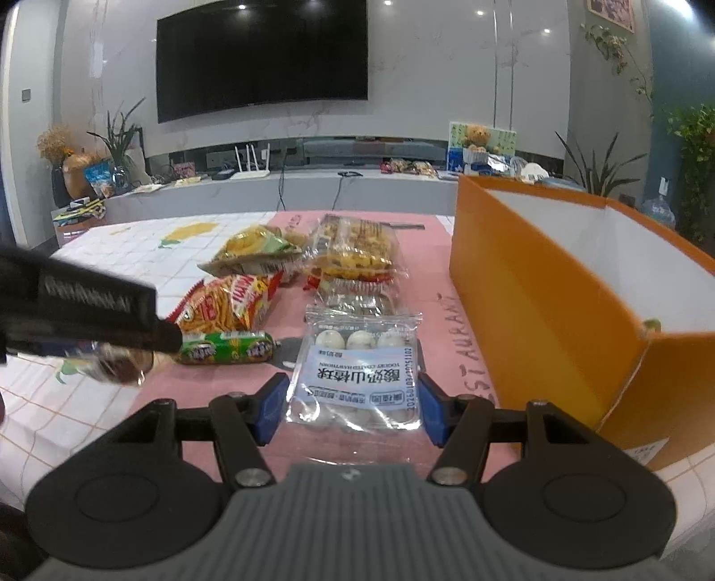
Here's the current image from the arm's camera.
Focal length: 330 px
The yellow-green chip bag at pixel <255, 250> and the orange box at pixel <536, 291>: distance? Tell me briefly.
Looks like 23.3cm.
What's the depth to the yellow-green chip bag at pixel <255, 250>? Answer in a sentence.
The camera is 29.3cm from the yellow-green chip bag at pixel <255, 250>.
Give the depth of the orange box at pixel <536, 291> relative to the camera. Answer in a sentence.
It's about 15.7cm away.
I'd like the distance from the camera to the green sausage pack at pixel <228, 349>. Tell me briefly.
Approximately 22.2cm.
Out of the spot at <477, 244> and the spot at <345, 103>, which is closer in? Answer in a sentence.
The spot at <477, 244> is nearer the lens.
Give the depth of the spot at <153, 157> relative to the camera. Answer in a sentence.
The spot at <153, 157> sits about 164.4cm away.
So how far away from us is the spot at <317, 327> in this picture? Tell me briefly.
Close to 15.9cm.
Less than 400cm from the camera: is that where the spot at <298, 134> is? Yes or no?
yes
